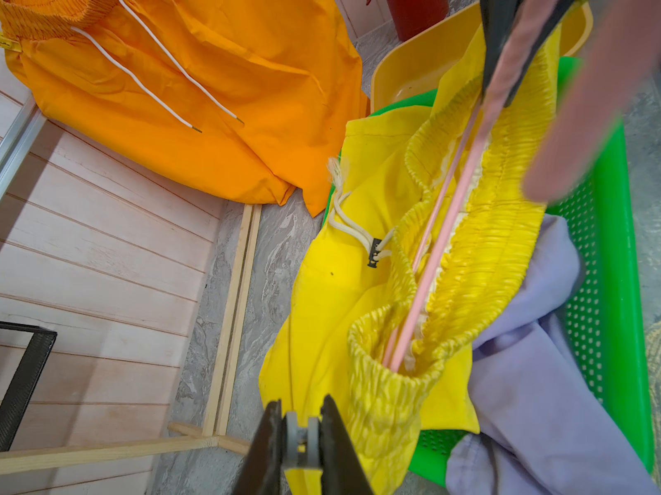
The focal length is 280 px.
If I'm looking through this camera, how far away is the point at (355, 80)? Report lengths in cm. About 47.3 centimeters
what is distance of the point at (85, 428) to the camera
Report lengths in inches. About 16.1 inches
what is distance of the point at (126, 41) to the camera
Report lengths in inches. About 14.9 inches
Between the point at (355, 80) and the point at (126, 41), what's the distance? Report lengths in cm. About 35.1 centimeters
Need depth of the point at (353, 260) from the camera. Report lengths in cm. About 29.1 centimeters
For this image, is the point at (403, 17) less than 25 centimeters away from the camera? No
